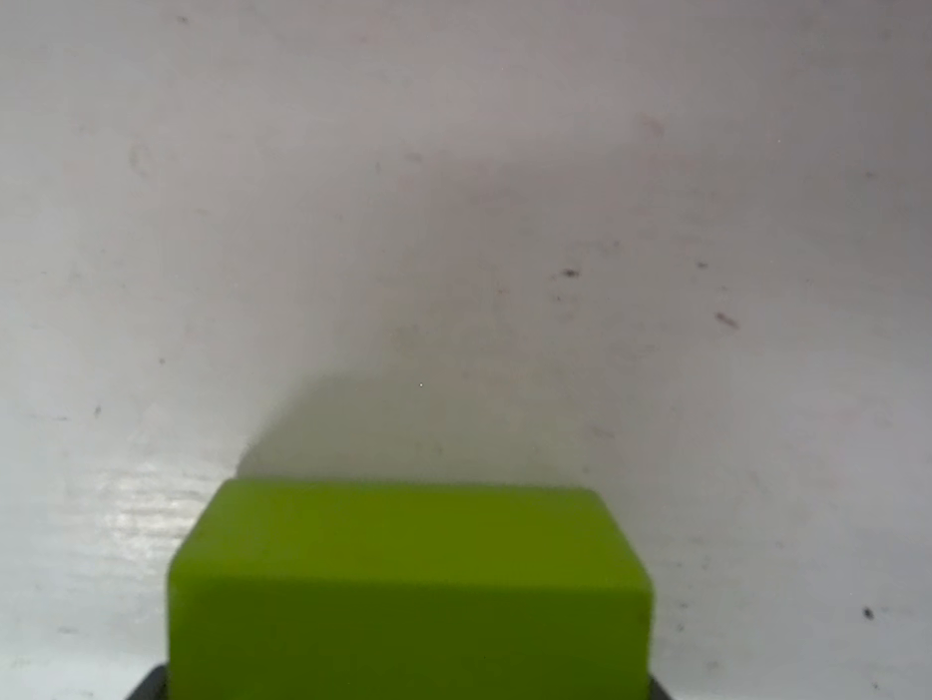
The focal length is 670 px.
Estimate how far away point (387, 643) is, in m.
0.08
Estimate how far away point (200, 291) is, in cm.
10.6
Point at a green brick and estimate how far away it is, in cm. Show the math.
Pixel: (412, 633)
Edge pixels: (169, 631), (648, 647)
Size in pixels = √((648 − 169)² + (647 − 631)²) = 479 px
True size ≈ 6.0 cm
Depth = focal length × true size ÷ size in pixels = 670 × 6.0 ÷ 479 = 8.4 cm
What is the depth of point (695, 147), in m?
0.10
